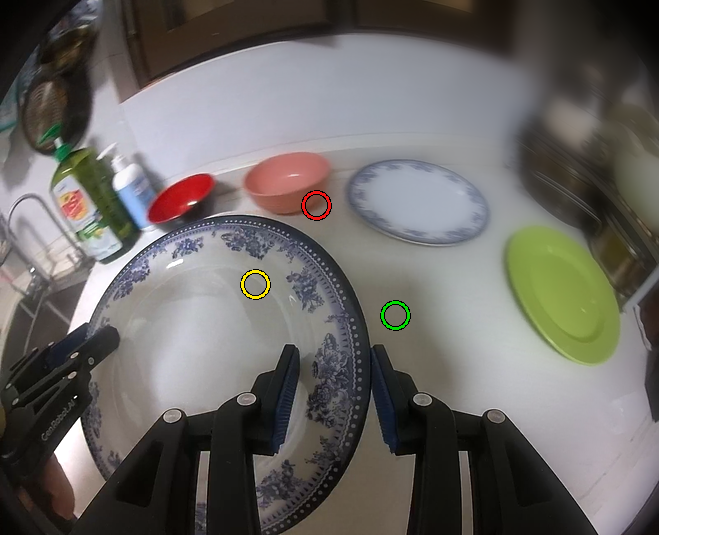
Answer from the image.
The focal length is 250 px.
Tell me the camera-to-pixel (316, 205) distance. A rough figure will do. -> Pixel (316, 205) sits about 360 millimetres away.
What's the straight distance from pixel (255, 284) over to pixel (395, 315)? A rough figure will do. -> I get 146 millimetres.
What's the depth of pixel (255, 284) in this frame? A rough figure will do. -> Its depth is about 152 millimetres.
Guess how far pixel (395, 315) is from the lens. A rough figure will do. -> Maybe 244 millimetres.
